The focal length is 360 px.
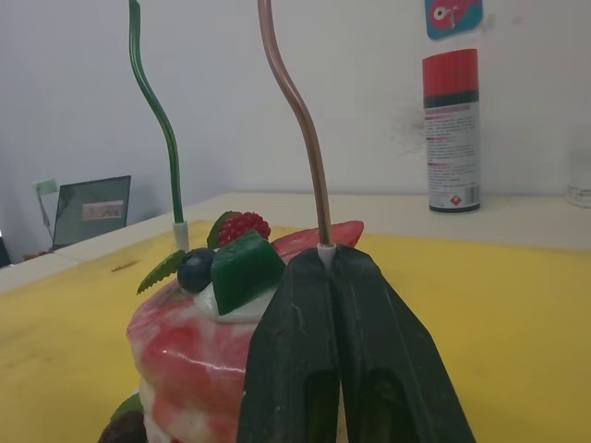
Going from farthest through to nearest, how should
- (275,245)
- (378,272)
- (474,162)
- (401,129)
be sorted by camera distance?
(401,129), (474,162), (275,245), (378,272)

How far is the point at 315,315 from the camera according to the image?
0.067m

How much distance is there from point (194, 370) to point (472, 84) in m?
0.440

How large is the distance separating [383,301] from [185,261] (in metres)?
0.076

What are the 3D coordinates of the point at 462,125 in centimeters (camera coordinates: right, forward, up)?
(19.9, 42.7, 11.0)

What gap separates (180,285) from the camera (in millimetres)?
123

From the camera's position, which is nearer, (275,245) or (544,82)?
(275,245)

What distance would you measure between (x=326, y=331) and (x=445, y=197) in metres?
0.435

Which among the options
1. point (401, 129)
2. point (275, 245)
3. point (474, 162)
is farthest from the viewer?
point (401, 129)

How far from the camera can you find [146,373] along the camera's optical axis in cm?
11.1

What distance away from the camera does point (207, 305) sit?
0.374ft

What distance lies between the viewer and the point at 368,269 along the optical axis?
0.262 feet

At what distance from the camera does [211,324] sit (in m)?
0.111

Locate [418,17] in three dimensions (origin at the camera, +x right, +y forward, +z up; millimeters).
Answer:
(177, 513, 287)

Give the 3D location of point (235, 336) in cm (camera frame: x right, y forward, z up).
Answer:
(-1.8, 10.5, -3.5)

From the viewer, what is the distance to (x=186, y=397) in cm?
10.3

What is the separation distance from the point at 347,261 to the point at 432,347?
0.089 feet

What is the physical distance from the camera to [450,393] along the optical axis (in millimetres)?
58

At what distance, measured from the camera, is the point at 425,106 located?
45.2 centimetres

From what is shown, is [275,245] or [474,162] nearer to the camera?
[275,245]

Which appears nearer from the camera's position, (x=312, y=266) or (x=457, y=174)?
(x=312, y=266)
